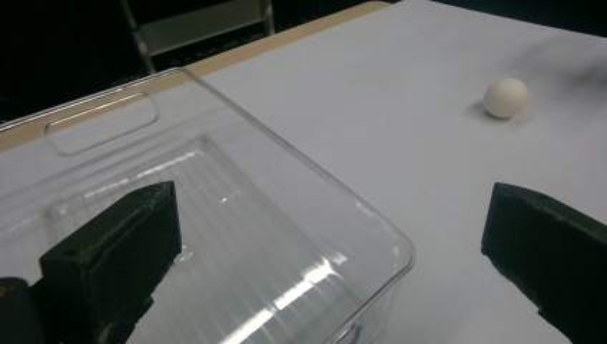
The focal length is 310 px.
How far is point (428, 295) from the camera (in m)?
0.204
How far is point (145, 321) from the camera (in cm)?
19.9
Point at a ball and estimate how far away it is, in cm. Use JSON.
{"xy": [506, 96], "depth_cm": 31.2}
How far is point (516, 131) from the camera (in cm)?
32.4
